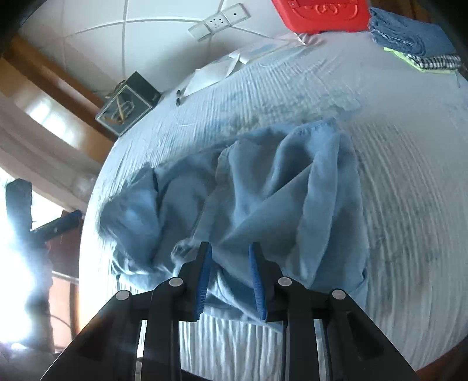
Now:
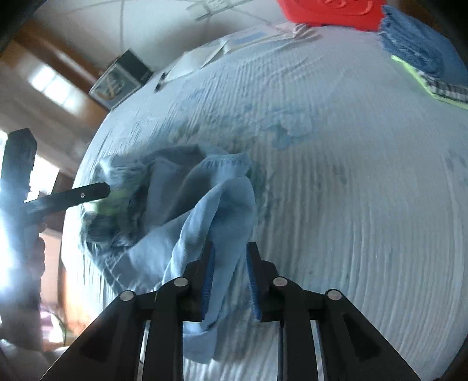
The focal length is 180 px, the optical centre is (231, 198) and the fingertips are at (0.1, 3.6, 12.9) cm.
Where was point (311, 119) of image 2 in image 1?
[355, 98]
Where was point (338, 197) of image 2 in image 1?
[401, 145]
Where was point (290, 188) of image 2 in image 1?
[367, 144]
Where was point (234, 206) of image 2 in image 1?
[342, 156]
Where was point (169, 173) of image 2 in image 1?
[253, 151]
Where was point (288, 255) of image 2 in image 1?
[391, 190]
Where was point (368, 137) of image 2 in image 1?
[398, 104]
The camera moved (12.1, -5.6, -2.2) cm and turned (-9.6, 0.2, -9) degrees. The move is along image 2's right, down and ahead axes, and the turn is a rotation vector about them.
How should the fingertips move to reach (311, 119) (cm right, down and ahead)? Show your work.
In image 1: (355, 98)
Lens distortion: too large to triangulate
Depth: about 19.9 cm
Right of the camera: about 10.2 cm
Down from the camera: about -10.1 cm
Offset = (right, down, depth) - fingertips = (10.2, -10.1, 19.9) - (0.1, 3.6, 12.9) = (10.1, -13.7, 7.0) cm
Is that point where the fingertips would close? no
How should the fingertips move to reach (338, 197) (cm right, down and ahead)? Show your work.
In image 1: (401, 145)
Lens distortion: too large to triangulate
Depth: about 15.6 cm
Right of the camera: about 10.6 cm
Down from the camera: about -0.1 cm
Offset = (right, down, depth) - fingertips = (10.6, -0.1, 15.6) - (0.1, 3.6, 12.9) = (10.5, -3.7, 2.7) cm
Is that point where the fingertips would close? no
